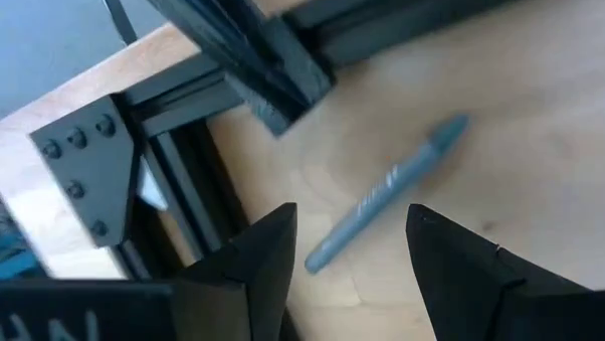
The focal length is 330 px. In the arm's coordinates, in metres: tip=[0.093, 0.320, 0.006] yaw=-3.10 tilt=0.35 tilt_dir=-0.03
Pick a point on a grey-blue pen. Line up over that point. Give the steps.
Grey-blue pen: at (387, 192)
Where the gripper would land: (366, 199)
Error right in the picture ≈ 0.008 m
Error up in the picture ≈ 0.004 m
Picture right, in the arm's axes = (cos(yaw), sin(yaw)) = (cos(-3.10), sin(-3.10)) = (-0.999, -0.042)
Picture up, in the arm's axes = (-sin(yaw), cos(yaw)) = (0.042, -0.999)
Move = error right × picture right + error up × picture up = 0.008 × (-0.999, -0.042) + 0.004 × (0.042, -0.999) = (-0.008, -0.004) m
New position = tip + move = (0.093, 0.320) + (-0.008, -0.004) = (0.085, 0.316) m
Length of the move = √((-0.008)² + (-0.004)²) = 0.009 m
Lined up before the move (within 0.02 m)? 0.009 < 0.02, so yes
